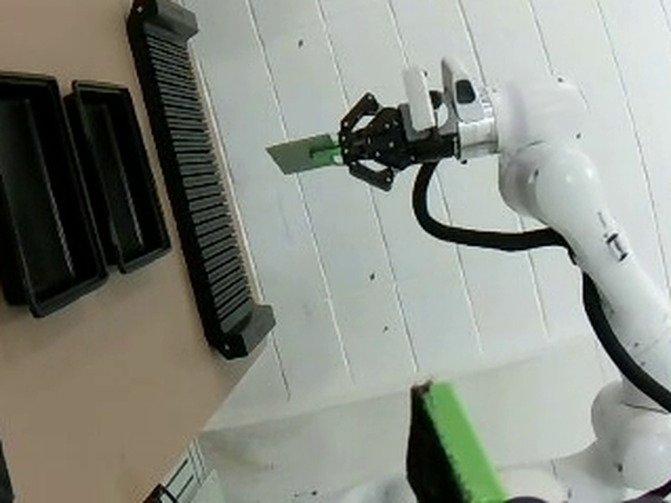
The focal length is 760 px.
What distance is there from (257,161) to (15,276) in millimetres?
1658

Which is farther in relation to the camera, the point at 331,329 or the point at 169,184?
the point at 331,329

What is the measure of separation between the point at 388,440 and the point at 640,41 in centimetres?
134.0

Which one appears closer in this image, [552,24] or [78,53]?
[78,53]

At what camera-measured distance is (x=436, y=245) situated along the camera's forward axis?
6.938ft

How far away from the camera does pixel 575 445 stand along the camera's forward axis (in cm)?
204.7

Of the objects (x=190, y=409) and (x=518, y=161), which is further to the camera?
(x=518, y=161)

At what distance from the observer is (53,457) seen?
54.1cm

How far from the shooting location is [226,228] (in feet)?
3.47

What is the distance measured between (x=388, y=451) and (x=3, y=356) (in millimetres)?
1778

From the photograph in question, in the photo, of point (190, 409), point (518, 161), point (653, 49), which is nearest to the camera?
point (190, 409)

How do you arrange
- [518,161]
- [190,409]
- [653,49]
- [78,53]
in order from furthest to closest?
[653,49] > [518,161] > [190,409] > [78,53]

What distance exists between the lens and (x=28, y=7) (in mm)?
653

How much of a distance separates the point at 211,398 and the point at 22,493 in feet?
1.38

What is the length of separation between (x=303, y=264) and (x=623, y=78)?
41.37 inches

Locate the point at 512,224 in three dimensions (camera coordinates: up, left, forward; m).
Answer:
(0.070, -0.499, 2.105)

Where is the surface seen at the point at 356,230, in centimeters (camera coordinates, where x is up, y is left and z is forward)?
(5.8, -6.0, 214.1)

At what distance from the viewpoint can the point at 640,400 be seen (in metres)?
0.93

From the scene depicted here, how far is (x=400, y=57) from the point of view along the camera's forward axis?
2.09 metres

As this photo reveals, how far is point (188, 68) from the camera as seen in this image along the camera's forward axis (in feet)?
3.45

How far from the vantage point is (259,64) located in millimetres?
2136

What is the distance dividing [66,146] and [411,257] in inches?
61.90

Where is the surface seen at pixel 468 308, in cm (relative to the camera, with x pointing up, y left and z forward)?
(-16.2, -37.4, 211.6)
